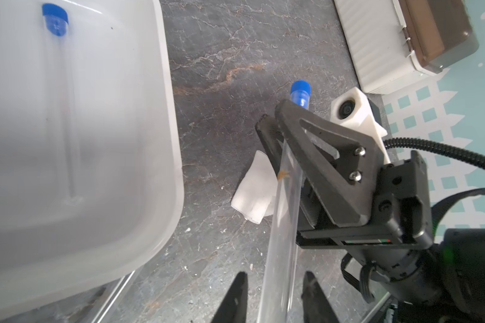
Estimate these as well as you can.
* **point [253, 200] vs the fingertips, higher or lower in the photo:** Higher.
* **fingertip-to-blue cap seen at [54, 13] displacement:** Left 7.3 inches, then up 4.7 inches, then forward 5.8 inches.
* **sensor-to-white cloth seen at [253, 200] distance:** 10.2 inches.
